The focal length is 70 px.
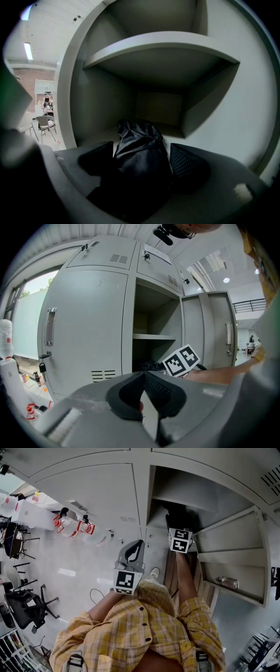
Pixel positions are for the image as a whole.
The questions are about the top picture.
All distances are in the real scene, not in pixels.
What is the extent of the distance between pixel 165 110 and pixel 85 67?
41.5cm

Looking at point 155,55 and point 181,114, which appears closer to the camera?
point 155,55

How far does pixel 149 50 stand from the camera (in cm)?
8.2

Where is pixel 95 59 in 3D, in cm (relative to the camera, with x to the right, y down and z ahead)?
(-8.7, -10.1, 9.5)

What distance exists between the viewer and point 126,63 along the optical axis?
13.2cm

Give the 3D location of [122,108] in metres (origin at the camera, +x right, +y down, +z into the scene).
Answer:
(-0.087, -0.012, 0.320)

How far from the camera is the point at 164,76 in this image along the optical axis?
0.618ft

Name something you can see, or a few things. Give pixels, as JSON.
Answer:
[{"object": "shelf", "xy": [162, 44]}, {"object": "umbrella", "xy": [139, 144]}]

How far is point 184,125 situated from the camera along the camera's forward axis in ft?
0.82

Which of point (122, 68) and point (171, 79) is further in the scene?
point (171, 79)

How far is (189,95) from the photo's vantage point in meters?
0.24

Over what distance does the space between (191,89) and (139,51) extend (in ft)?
0.80

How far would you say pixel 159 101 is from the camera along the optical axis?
0.40m

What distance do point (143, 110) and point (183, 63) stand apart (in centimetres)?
36.9

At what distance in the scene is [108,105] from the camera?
0.753 feet

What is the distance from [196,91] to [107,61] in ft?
0.88

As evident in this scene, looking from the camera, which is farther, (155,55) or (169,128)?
(169,128)

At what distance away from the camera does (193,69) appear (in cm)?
10.9
